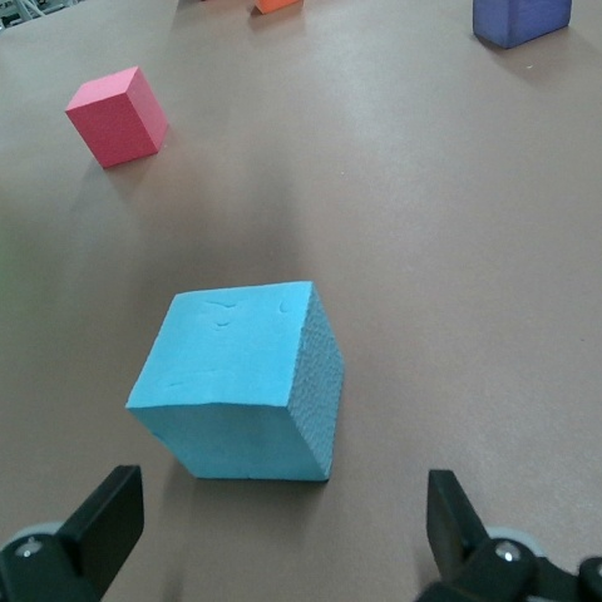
the blue block at (507, 24) in-plane fingertip correction: right: 16.6 centimeters; up: 26.0 centimeters
the resting block at (236, 389) alignment move from the gripper's centerline: left: 1.9 centimeters; up: 2.9 centimeters
